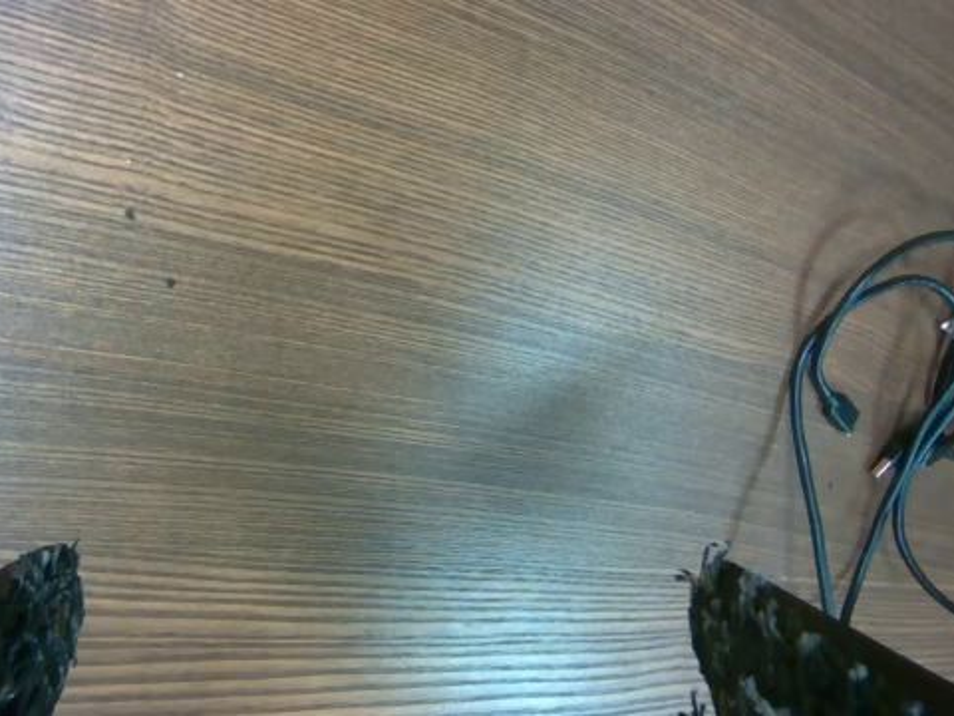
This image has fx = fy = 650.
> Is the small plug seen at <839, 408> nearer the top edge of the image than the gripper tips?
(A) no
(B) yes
(B) yes
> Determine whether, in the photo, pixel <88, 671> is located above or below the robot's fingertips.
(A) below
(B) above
(A) below
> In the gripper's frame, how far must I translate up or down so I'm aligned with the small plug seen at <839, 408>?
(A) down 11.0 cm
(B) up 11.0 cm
(A) down 11.0 cm
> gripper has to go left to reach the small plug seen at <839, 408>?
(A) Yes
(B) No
(B) No
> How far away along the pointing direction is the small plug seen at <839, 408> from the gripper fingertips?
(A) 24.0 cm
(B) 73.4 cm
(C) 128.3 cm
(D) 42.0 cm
(A) 24.0 cm
